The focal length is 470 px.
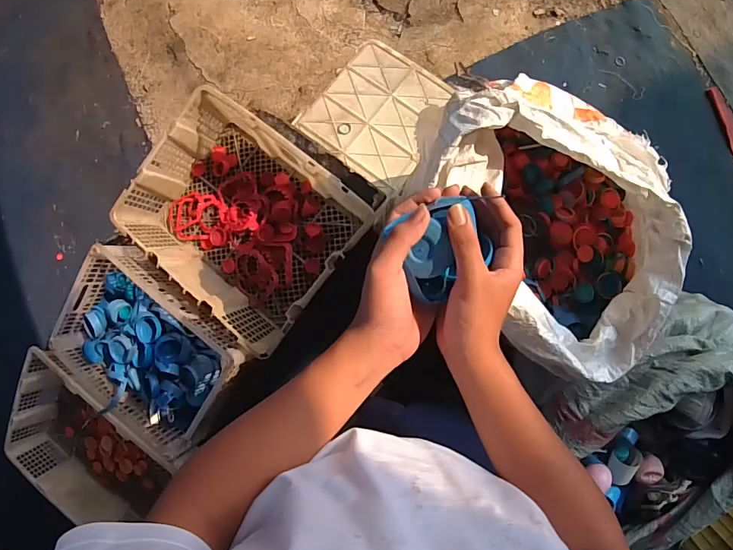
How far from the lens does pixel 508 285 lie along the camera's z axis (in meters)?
0.392

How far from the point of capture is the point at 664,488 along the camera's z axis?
0.686 m

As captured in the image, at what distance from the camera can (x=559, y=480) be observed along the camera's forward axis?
355 mm

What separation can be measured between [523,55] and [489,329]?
53.36 inches

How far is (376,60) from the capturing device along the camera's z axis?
44.40 inches

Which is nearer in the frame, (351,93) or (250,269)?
(250,269)

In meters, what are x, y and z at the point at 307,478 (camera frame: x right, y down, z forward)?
(-0.047, 0.159, 0.339)

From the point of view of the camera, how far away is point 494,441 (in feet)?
1.263

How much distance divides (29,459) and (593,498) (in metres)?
1.289

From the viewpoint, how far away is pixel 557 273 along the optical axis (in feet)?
2.156

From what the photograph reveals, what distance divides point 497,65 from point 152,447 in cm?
149.9

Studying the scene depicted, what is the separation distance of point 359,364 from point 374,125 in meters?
0.873

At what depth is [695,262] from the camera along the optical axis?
4.498 feet

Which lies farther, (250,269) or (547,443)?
(250,269)

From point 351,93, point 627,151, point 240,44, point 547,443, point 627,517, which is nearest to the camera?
point 547,443

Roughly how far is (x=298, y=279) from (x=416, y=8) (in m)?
1.120

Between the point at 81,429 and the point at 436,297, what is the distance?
3.478 ft

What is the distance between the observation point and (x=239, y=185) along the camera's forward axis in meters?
1.017

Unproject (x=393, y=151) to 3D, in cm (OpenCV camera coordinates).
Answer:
(6.7, -30.8, 113.2)

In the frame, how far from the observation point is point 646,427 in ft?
2.260

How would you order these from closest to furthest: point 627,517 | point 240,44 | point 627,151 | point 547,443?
point 547,443, point 627,151, point 627,517, point 240,44

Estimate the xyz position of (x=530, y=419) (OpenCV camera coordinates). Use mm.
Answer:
(145, 125, 377)

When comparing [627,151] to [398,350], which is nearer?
[398,350]
